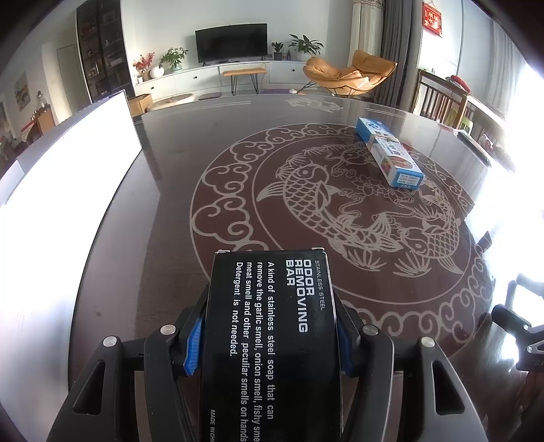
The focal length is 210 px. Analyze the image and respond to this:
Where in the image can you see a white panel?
(68,177)

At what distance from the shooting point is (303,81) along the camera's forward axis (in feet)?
6.540

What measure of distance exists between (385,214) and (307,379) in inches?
6.15

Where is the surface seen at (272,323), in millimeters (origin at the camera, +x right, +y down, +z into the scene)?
(2, 38, 84)

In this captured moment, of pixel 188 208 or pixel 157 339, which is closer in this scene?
pixel 157 339

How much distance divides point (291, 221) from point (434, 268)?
0.130 metres

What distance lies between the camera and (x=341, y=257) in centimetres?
14.2

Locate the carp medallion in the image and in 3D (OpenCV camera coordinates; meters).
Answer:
(340, 211), at (0.062, -0.020, 0.169)

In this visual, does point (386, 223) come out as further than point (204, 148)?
No

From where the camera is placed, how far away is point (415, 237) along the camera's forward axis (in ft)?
0.495

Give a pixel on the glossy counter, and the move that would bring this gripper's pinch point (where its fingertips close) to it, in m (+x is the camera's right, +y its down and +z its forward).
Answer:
(170,211), offset (-0.086, -0.056, 0.041)

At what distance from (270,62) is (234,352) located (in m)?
2.662

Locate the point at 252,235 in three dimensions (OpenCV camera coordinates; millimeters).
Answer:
(-11, 0, 155)

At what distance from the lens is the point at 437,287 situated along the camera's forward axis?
12.1 cm

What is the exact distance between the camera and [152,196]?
7.30 inches

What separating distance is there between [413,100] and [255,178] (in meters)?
2.429

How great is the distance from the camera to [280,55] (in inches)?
71.54

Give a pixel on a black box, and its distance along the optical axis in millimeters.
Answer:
[272,340], 79 millimeters

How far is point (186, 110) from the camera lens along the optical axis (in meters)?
0.353

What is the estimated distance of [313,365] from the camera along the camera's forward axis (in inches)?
2.77
